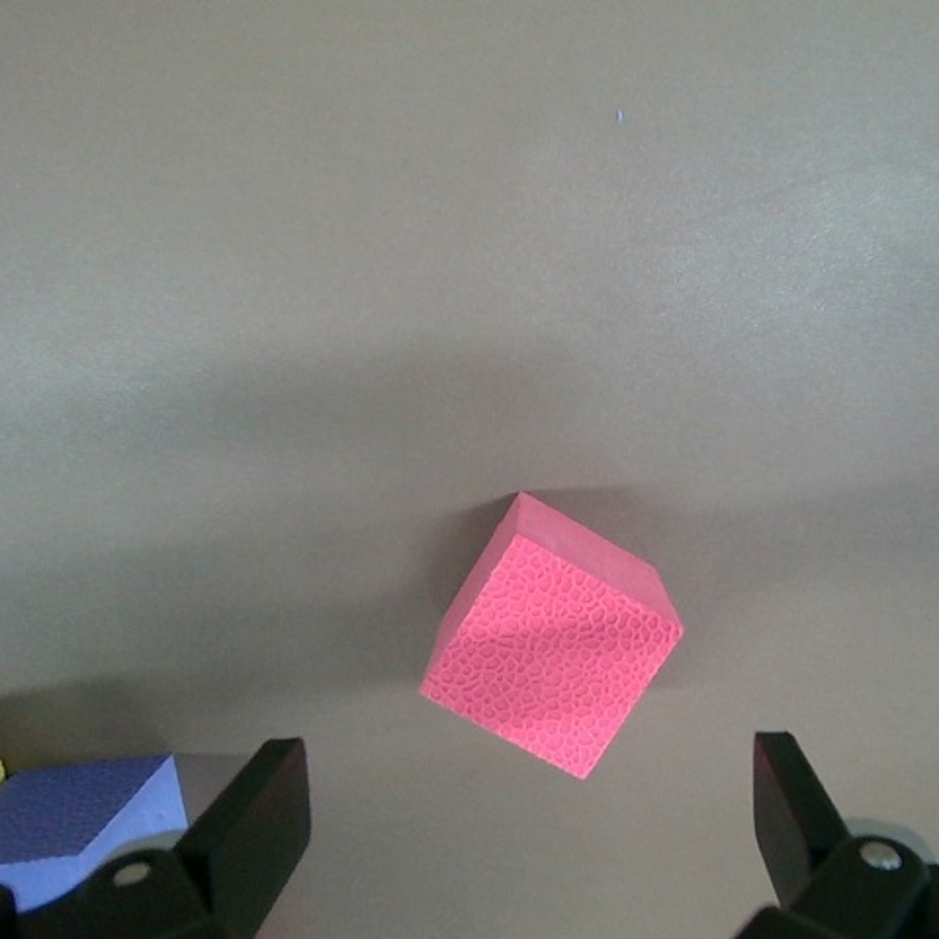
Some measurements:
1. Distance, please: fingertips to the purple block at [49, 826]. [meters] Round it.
around 0.20 m
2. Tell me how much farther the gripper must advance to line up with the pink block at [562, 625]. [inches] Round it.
around 3 in
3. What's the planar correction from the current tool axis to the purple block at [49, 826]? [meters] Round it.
0.17 m to the left, 0.07 m down
